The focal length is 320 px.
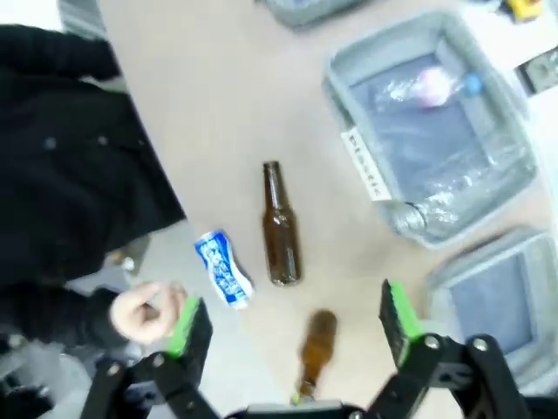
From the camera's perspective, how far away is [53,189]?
38.3 centimetres

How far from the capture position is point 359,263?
0.499m

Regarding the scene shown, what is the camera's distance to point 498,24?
477mm

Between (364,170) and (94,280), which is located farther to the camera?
(94,280)

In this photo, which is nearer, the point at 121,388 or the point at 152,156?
the point at 121,388

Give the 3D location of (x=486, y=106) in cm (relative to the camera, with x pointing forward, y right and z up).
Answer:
(38.4, 31.0, 16.2)

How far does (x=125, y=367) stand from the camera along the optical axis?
89mm

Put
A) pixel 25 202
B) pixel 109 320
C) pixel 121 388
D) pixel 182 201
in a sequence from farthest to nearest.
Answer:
1. pixel 182 201
2. pixel 109 320
3. pixel 25 202
4. pixel 121 388

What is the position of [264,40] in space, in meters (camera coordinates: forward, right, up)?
(0.471, -0.026, 0.288)

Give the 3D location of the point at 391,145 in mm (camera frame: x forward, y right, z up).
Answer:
(453, 169, 105)

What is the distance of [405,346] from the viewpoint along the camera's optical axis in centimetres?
9.9

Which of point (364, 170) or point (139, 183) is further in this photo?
point (139, 183)

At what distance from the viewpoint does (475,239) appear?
450 mm

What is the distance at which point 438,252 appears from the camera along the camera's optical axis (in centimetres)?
46.8

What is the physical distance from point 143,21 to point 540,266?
2.877 feet

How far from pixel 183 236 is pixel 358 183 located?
1252mm

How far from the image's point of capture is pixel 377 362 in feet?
1.694

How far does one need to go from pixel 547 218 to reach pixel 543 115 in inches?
9.88

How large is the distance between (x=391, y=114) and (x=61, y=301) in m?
0.622

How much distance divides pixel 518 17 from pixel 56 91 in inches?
35.49

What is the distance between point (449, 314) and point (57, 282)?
67.6 centimetres

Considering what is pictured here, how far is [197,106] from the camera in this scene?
1.685 ft

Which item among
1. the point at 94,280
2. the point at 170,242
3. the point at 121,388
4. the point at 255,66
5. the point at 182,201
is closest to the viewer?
the point at 121,388
